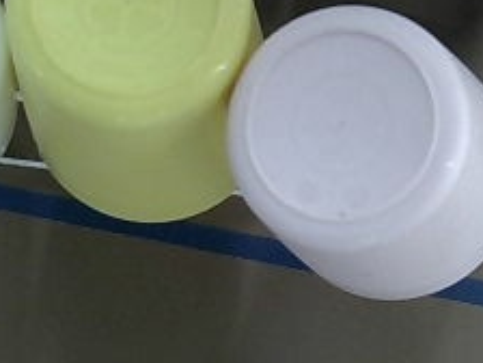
### Which way do you tap the yellow cup at (134, 27), right or left in this view, to open the gap between it and the white cup at (374, 152)?
A: right B: left
B

### In a left-to-right mirrored copy of this picture, which half holds the yellow cup at (134, 27): left or right?
A: left B: right
B

### If the white cup at (374, 152) were slid sideways to the farther side edge of the photo, which edge would it reach, right or left?
A: right B: left
B

